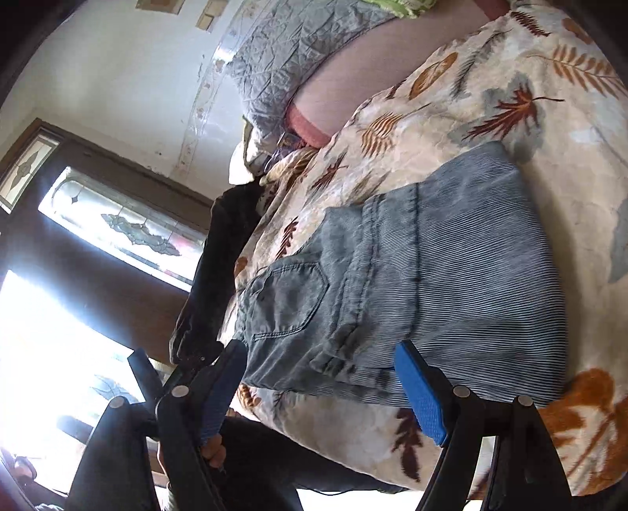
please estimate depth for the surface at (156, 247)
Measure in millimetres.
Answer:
1113 mm.
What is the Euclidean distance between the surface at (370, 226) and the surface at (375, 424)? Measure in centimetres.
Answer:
18 cm.
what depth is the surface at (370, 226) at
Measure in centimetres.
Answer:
23 cm.
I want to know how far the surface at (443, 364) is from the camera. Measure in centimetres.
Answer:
12 cm.
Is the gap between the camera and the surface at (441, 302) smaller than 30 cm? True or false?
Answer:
True.
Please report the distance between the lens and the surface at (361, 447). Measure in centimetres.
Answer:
16 cm.
